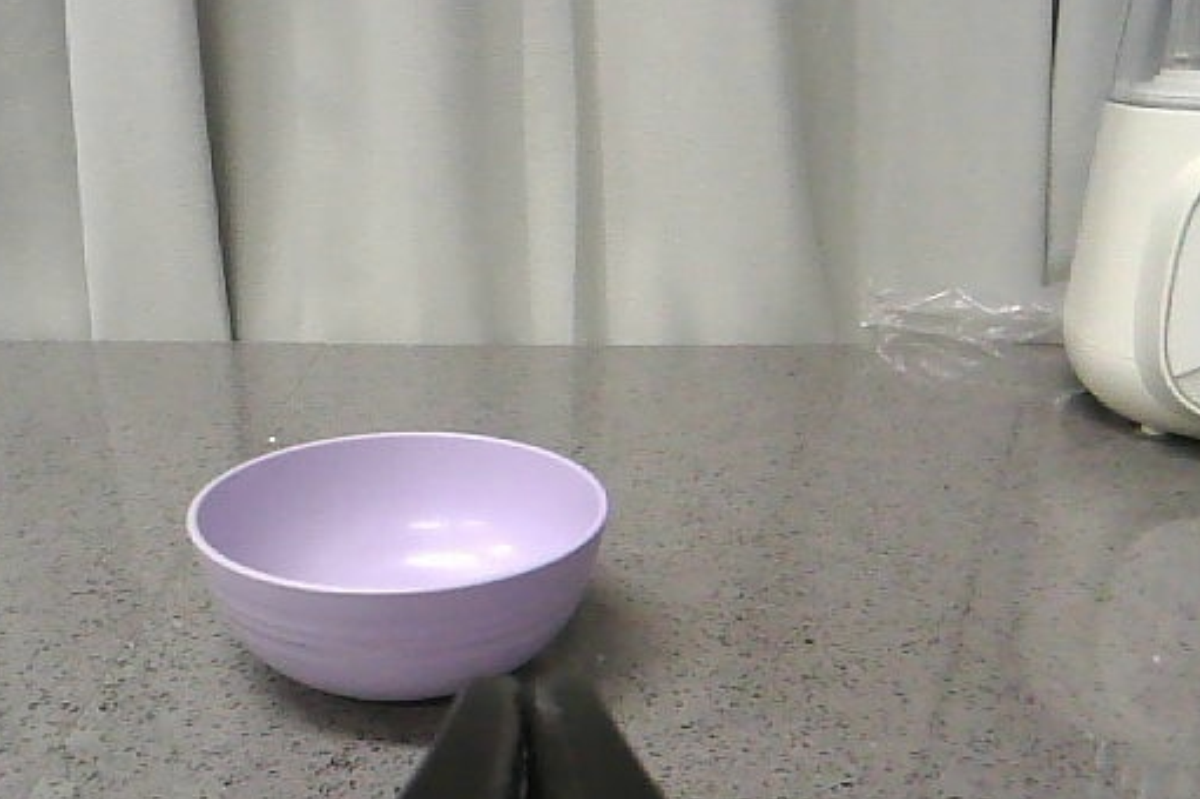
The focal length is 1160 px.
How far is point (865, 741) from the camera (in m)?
0.352
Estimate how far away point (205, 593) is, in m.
0.443
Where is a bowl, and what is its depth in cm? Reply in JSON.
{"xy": [398, 560], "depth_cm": 42.6}
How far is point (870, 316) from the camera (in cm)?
81.7
